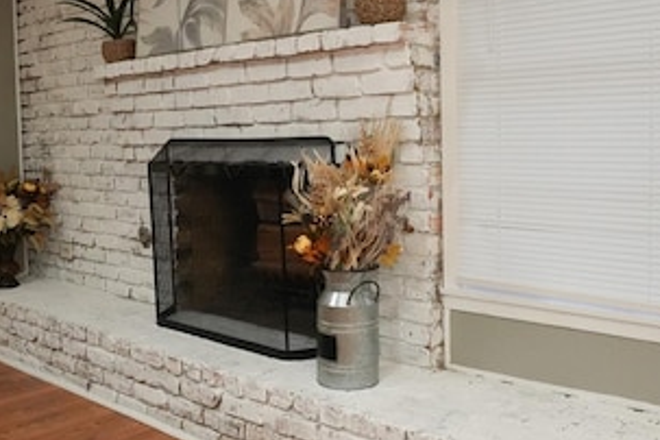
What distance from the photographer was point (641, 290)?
2.18m

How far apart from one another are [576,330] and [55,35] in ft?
10.6

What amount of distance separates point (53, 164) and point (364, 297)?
8.52ft

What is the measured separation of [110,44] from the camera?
3.52 m

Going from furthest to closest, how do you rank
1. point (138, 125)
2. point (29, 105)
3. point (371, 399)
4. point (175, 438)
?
point (29, 105)
point (138, 125)
point (175, 438)
point (371, 399)

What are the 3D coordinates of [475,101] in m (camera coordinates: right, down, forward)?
(0.49, -0.40, 2.48)

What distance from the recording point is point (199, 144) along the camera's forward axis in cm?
314

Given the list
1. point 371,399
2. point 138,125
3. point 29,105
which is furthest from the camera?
point 29,105

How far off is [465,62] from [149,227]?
6.07 feet

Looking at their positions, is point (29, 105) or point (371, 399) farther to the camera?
point (29, 105)

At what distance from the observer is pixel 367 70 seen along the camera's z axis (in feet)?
8.46

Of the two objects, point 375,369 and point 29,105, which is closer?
point 375,369

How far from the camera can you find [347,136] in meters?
2.68

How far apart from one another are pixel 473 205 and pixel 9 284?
9.33 feet

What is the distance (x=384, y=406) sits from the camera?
229 centimetres

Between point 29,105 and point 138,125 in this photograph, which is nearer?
point 138,125

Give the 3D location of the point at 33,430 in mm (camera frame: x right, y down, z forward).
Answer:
(-1155, 813, 2897)

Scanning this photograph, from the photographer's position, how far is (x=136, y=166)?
3.67 metres

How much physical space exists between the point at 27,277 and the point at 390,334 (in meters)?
2.66

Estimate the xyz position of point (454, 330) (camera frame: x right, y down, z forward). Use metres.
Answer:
(0.43, 0.38, 2.59)

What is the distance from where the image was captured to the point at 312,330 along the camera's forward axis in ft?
9.05

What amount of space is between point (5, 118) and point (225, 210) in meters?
2.12

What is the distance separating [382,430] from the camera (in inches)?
85.8
